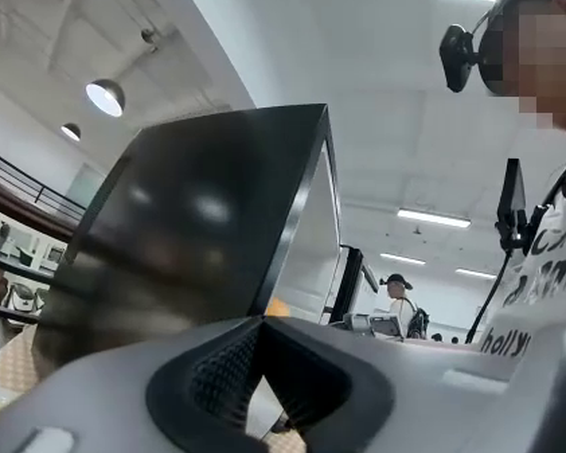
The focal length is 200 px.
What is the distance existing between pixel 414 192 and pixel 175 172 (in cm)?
454.6

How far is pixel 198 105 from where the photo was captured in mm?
2987

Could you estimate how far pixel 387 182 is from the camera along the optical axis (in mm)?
3740

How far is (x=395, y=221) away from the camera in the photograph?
4619 millimetres

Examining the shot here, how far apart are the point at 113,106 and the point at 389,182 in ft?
14.708

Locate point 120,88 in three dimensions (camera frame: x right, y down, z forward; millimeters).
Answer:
(-1690, -1465, 1483)

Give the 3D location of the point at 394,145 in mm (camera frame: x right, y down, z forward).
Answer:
(1812, -1281, 2943)

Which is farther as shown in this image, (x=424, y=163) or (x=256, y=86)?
(x=424, y=163)

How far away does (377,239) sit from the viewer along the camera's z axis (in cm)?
584.6

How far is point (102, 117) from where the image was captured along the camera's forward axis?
125.79 inches

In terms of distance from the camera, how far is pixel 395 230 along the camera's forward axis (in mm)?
5030

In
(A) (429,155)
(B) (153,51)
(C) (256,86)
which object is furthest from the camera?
(A) (429,155)

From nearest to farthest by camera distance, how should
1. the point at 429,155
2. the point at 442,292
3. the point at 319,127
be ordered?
the point at 319,127 < the point at 429,155 < the point at 442,292

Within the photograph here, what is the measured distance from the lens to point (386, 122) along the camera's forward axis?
8.622 ft

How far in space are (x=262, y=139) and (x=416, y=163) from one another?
3.853 m

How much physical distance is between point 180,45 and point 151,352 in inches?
131.65

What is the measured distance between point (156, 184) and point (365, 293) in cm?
64.1

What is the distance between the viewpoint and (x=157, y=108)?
3220 mm

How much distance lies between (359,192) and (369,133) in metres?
1.615

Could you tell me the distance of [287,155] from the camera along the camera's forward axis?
0.504ft

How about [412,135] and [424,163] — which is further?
[424,163]

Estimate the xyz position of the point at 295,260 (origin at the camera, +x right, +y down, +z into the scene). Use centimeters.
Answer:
(3.2, 8.7, 52.1)

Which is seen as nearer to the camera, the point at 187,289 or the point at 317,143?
the point at 187,289
